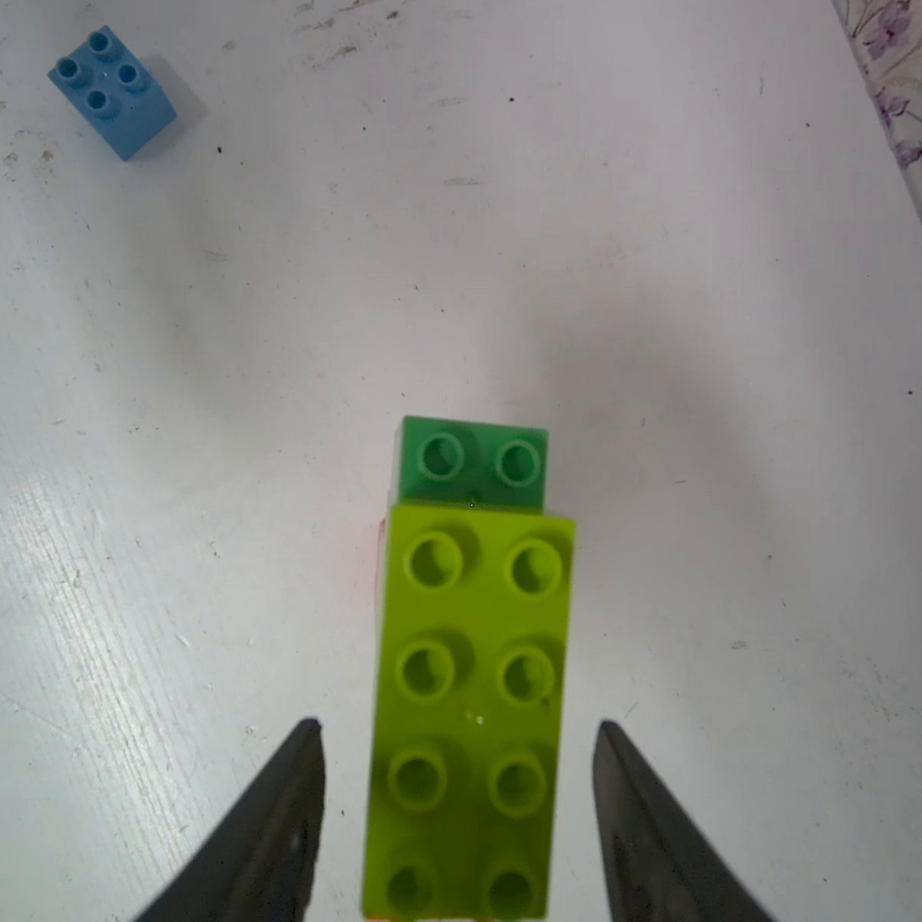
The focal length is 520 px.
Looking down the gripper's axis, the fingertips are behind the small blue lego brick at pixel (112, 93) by 7.6 inches.
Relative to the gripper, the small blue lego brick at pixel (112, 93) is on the left.
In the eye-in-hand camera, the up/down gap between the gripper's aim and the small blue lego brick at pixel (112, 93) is 4.7 inches up.
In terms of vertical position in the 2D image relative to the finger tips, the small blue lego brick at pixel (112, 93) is further up.
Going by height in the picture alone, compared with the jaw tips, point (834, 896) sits lower.
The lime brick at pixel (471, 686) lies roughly 0.7 inches from the fingertips.
